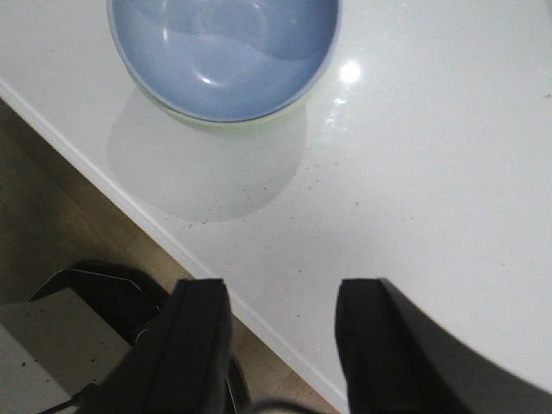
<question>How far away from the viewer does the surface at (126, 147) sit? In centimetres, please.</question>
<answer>Approximately 30.9 centimetres.</answer>
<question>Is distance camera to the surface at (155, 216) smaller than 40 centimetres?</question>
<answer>Yes.</answer>
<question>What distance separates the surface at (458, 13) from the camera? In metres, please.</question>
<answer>Approximately 0.343 metres.</answer>
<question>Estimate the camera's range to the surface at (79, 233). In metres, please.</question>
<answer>Approximately 1.153 metres.</answer>
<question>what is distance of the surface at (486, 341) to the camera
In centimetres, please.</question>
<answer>Approximately 27.8 centimetres.</answer>
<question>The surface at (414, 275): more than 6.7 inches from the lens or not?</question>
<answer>Yes.</answer>
